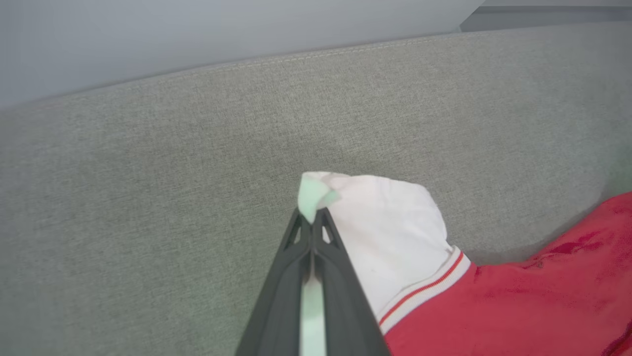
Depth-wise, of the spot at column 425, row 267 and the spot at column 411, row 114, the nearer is the spot at column 425, row 267.
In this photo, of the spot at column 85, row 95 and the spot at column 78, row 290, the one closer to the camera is the spot at column 78, row 290.
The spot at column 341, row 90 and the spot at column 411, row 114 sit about 7cm from each other.
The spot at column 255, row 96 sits 19cm from the camera.
